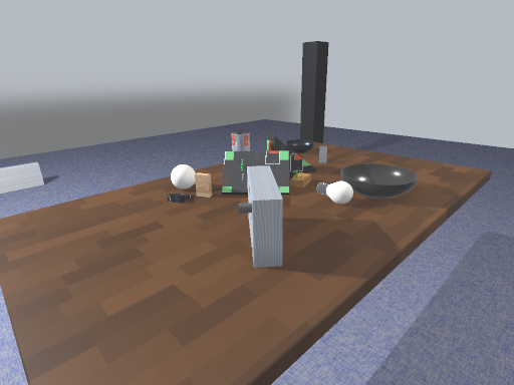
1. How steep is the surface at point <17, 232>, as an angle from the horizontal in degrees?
0
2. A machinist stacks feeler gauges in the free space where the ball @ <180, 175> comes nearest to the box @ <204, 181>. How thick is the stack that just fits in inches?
1.3
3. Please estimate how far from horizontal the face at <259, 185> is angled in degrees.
0
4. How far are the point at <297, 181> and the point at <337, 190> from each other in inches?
6.2
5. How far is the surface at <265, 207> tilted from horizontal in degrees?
90
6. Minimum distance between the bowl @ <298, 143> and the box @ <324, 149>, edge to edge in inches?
4.3
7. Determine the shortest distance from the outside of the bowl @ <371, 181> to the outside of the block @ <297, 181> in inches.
3.7
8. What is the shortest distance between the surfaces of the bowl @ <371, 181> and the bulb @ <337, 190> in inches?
0.4
